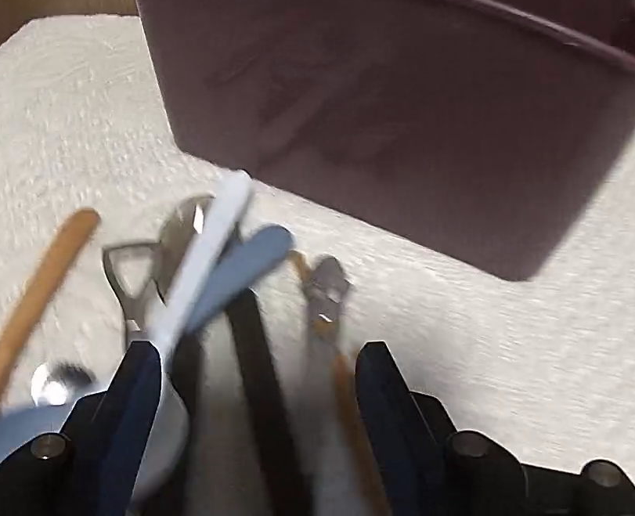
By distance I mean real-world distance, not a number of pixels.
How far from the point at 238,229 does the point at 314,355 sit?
0.206ft

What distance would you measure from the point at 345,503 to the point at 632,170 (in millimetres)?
229

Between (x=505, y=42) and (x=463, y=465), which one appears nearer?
(x=463, y=465)

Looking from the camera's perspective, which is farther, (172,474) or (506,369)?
(506,369)

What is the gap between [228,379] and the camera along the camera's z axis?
16.0cm

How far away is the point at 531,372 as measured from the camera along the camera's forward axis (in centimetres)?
16.5

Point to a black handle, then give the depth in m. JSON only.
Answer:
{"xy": [261, 377], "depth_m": 0.161}

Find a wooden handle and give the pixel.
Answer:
(363, 457)

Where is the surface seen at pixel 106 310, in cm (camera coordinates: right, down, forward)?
(-8.1, 2.1, 17.2)

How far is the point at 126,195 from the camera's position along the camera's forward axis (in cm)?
20.5

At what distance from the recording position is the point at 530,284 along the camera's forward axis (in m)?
0.187

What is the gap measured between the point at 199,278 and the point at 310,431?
0.226 feet

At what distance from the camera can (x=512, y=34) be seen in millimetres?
108

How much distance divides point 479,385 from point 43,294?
0.172 m

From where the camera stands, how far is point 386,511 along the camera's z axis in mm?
138

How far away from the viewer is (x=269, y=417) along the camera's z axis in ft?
0.502

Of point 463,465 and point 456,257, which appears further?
point 456,257

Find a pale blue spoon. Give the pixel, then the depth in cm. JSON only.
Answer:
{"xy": [237, 276], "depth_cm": 17.8}

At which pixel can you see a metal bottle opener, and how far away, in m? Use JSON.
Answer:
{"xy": [131, 272], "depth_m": 0.183}

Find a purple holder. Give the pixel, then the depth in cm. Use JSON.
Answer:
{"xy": [386, 88], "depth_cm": 14.1}

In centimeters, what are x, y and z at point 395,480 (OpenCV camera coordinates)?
(1.6, 4.3, 8.5)

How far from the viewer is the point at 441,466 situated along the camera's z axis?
0.079 m
